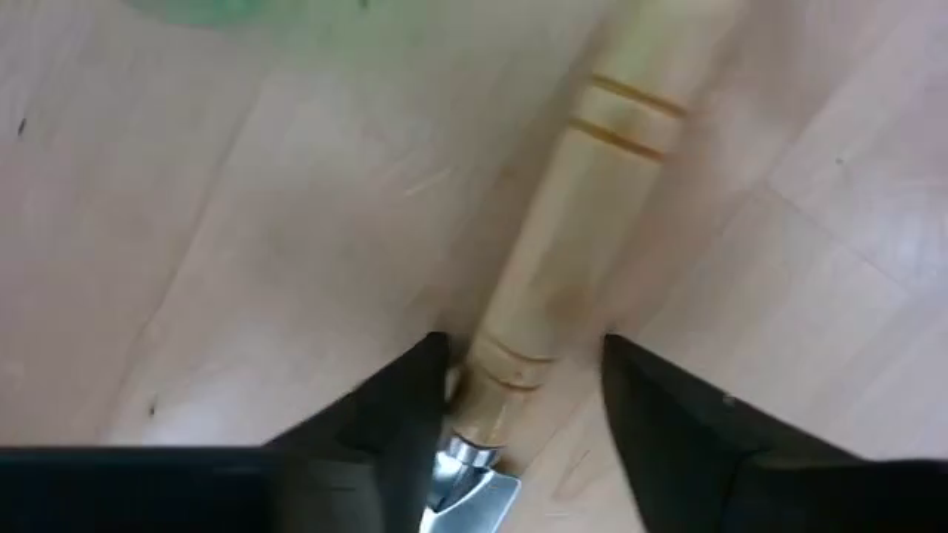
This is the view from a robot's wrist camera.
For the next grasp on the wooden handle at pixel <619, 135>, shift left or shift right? I'm going with right.
